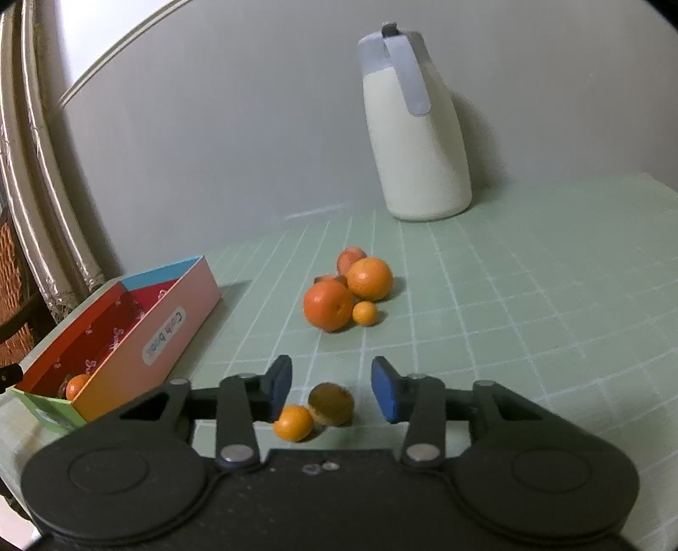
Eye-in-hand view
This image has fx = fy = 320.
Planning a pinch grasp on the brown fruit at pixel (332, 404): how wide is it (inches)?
It measures about 1.0 in.

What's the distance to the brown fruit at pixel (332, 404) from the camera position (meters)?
The depth is 0.158 m.

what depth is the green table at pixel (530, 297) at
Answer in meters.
Depth: 0.212 m.

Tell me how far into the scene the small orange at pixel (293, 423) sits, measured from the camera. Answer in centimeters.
Its depth is about 15.9 cm.

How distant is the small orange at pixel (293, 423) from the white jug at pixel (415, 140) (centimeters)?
It comes to 33.6 cm.

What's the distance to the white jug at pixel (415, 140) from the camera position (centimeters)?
That's 34.4 cm.

